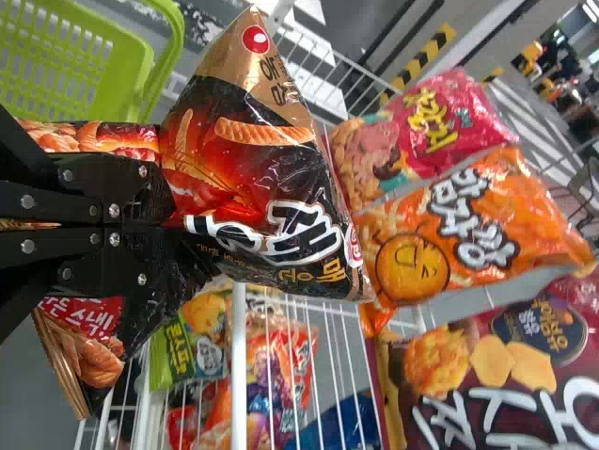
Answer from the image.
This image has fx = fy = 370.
what depth is the surface at (560,233) at
Roughly is fine. Use a full sentence.
=> The distance between the camera and the surface at (560,233) comes out to 34 centimetres.
Taking the surface at (512,251) as the reference, how far behind it is the surface at (72,103) in depth? Roughly is fine. Use a full sentence.
=> Relative to the surface at (512,251), the surface at (72,103) is further back by 8 centimetres.
For the surface at (321,12) and the surface at (79,202), whose distance to the camera is larger? Use a full sentence.
=> Of the surface at (321,12) and the surface at (79,202), the more remote from the camera is the surface at (321,12).
Ranking the surface at (222,154) and the surface at (355,18) by distance from the camera, which comes out farther? Use a full sentence.
=> In terms of distance to the camera, between the surface at (222,154) and the surface at (355,18) the larger belongs to the surface at (355,18).
If you stretched a string from the surface at (512,251) straight to the surface at (560,233), how long would it be? Roughly is fine. Use a full sentence.
=> The estimated distance from the surface at (560,233) to the surface at (512,251) is 4 centimetres.
